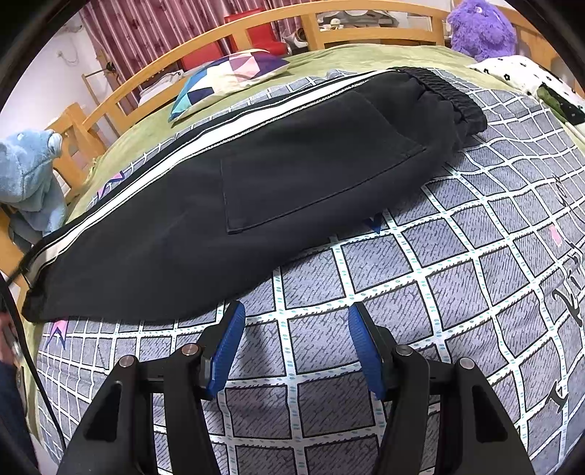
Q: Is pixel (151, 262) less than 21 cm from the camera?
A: yes
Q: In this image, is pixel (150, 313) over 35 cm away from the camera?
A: no
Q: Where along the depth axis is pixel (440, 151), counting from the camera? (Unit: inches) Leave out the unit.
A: 5.5
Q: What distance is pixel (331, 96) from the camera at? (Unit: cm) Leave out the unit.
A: 21.5
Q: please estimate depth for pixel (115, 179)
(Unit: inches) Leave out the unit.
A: 15.1
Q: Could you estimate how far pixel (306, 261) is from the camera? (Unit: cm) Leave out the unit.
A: 14.4
